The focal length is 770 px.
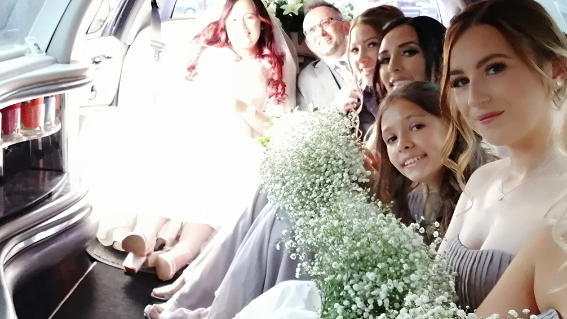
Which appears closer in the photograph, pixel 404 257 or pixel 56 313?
pixel 404 257

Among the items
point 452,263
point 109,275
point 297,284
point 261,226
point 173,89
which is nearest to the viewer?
point 452,263

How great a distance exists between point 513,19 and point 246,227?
2168 mm

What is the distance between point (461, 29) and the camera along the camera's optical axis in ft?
8.37

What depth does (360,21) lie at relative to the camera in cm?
444

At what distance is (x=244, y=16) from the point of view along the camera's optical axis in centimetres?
570

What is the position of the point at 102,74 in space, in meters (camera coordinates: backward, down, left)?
(-5.67, -0.64, 1.36)

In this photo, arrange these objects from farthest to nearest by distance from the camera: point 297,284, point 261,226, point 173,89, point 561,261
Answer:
point 173,89 → point 261,226 → point 297,284 → point 561,261

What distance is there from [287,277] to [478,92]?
4.96 feet

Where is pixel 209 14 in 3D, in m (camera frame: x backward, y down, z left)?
(-6.11, -1.16, 0.59)

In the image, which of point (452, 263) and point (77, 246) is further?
point (77, 246)

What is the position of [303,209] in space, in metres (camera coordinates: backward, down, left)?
(-3.40, 0.22, -0.08)

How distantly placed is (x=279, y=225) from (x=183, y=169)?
174 cm

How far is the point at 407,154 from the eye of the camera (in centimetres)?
311

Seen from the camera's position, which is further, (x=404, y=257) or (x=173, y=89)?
(x=173, y=89)

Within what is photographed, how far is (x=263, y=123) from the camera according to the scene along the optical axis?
18.7ft

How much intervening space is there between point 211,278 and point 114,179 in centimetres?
176

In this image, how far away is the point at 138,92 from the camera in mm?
6044

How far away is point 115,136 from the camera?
5.67 metres

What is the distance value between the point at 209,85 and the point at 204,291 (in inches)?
87.5

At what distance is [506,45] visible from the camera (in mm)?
2458

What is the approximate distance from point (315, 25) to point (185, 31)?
1210 millimetres

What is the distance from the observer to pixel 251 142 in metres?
5.47
